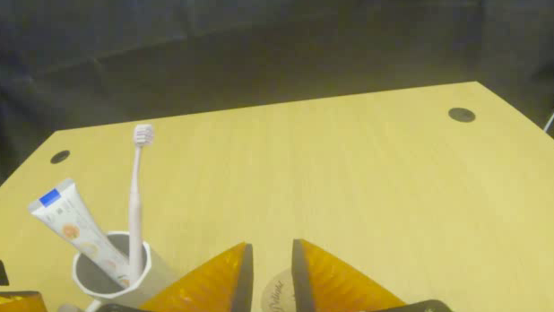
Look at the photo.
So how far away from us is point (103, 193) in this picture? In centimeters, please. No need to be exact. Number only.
45
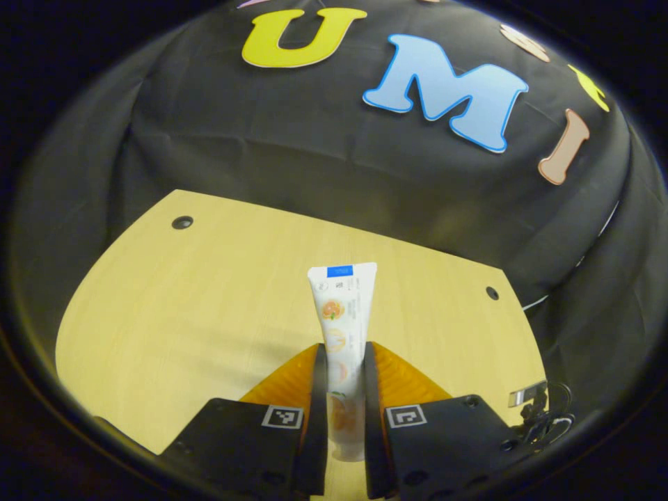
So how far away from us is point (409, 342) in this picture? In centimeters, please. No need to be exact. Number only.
37
